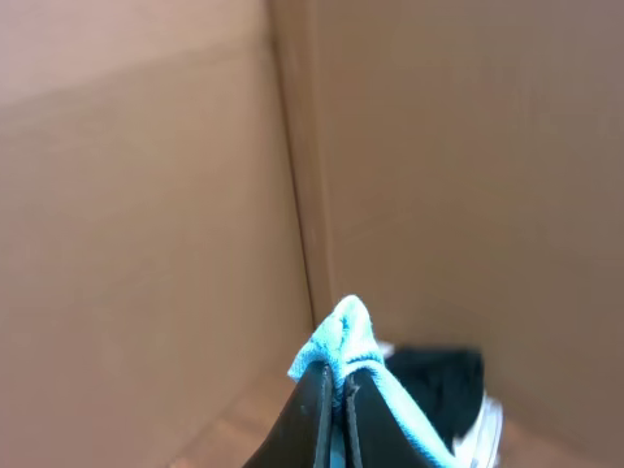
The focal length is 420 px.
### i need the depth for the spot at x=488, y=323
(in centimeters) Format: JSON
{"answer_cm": 68.1}

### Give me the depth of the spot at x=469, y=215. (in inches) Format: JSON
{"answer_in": 24.0}

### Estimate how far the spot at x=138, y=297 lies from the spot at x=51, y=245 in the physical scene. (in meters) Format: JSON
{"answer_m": 0.145}

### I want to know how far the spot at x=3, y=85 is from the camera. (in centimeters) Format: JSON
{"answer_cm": 43.8}

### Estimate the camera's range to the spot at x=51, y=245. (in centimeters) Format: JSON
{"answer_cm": 51.0}

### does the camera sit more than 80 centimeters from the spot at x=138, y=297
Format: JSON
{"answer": false}

